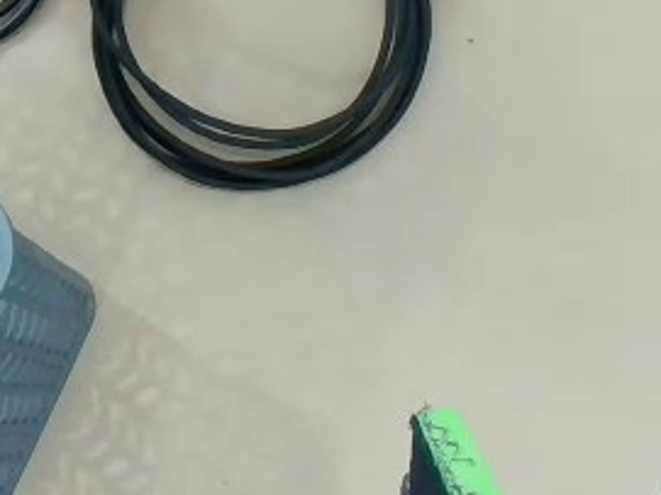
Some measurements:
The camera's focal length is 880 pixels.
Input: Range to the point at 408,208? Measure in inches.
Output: 15.7 in
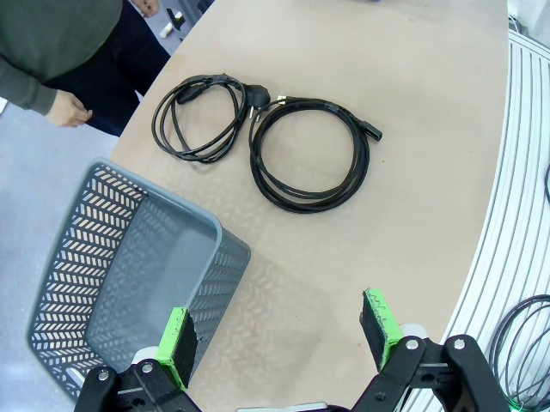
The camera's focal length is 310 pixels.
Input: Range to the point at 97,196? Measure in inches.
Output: 14.9 in
